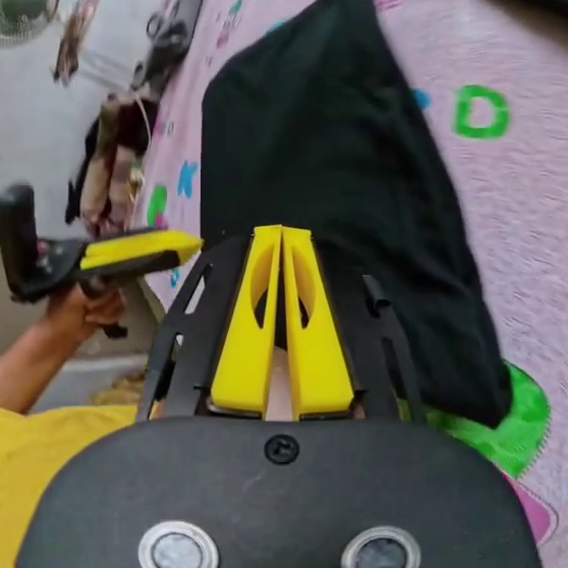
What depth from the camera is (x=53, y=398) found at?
128.0 cm

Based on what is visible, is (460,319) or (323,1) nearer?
(460,319)

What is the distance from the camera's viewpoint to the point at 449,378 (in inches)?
4.88

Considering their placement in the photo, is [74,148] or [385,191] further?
[74,148]

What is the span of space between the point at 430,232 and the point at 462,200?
2.9 centimetres

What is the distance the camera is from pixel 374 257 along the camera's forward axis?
158 millimetres

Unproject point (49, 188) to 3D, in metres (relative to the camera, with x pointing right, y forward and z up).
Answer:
(-1.013, 0.925, 0.358)

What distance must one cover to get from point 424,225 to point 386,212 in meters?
0.024

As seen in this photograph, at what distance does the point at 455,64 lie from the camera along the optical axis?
0.395ft

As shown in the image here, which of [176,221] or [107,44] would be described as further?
[107,44]

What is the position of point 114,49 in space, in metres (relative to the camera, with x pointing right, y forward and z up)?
(-0.738, 0.803, 0.961)

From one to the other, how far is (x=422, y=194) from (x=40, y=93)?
1384mm

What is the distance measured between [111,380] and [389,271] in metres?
1.841

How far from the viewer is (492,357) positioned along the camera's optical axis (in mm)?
113

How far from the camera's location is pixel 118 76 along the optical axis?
0.877m

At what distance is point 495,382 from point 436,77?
0.174m

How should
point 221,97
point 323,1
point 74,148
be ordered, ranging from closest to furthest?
point 323,1 < point 221,97 < point 74,148

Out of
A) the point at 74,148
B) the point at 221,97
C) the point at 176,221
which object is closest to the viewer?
the point at 221,97

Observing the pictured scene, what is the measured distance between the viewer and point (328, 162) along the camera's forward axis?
174mm

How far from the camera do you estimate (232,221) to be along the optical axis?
0.251 metres

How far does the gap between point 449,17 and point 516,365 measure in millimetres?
216

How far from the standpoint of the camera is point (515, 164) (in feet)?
0.363

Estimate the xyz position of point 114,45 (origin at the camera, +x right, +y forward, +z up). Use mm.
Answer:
(-738, 792, 976)
